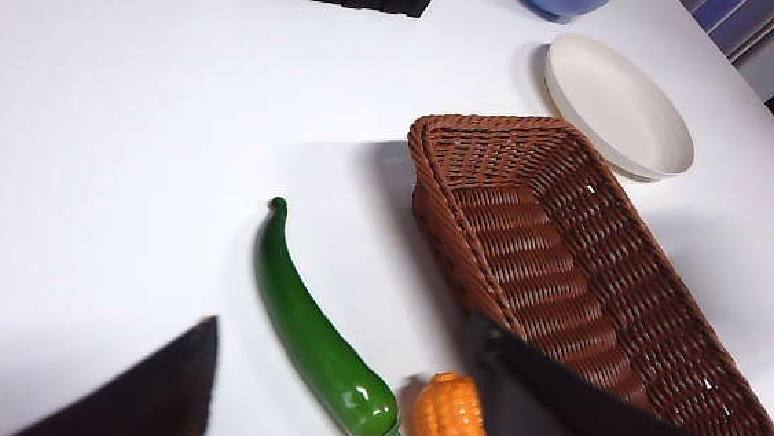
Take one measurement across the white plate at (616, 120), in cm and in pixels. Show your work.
True size ≈ 20.3 cm
Opposite edges: (550, 43), (682, 171)
Size in the image = √((682 − 550)² + (171 − 43)²) = 184 px
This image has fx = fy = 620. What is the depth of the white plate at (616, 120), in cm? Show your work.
Distance from the camera = focal length × true size ÷ size in the image = 620 × 20.3 ÷ 184 = 68.4 cm
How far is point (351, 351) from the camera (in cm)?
35.2
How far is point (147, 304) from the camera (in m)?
0.35
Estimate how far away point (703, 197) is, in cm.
71.6
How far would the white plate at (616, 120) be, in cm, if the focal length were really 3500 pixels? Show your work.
Distance from the camera = focal length × true size ÷ size in the image = 3500 × 20.3 ÷ 184 = 386.1 cm
